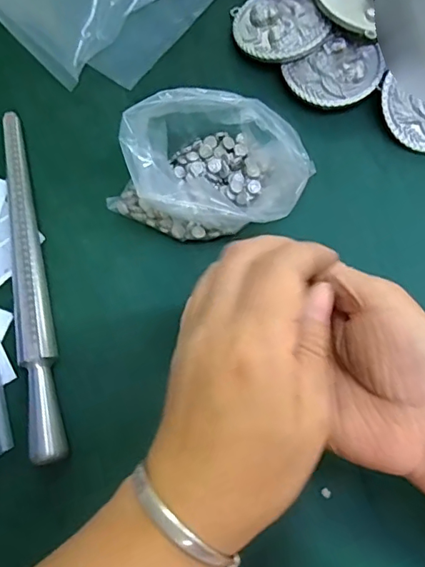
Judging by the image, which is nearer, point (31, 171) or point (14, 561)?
point (14, 561)

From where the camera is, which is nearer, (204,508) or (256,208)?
(204,508)

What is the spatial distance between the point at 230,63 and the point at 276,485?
12.44 inches

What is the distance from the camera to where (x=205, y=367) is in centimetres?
19.0

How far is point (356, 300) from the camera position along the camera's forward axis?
9.20 inches

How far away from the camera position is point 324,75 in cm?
37.3

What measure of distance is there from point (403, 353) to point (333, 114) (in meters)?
0.22

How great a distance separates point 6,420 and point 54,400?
0.03m

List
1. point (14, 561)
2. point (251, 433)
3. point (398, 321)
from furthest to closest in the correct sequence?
point (14, 561) > point (398, 321) > point (251, 433)

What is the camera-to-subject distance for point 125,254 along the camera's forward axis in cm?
34.4

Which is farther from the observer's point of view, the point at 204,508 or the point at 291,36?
the point at 291,36

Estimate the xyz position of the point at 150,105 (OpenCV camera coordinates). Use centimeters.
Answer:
(-3.6, -10.3, 29.4)

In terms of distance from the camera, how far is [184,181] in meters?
0.34

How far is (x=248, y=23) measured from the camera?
1.284 ft

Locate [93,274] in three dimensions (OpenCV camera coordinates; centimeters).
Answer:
(-8.0, -0.6, 33.8)

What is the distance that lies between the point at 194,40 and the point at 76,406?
28.7 cm

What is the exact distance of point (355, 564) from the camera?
11.51 inches

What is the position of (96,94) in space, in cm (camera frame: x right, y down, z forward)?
(-8.6, -14.0, 37.6)

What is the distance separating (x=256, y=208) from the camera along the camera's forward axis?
12.86 inches

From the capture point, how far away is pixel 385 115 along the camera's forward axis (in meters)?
0.37

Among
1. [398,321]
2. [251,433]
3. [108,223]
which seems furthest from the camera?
[108,223]

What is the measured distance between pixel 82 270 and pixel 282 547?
0.698 feet

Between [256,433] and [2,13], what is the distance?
0.36m
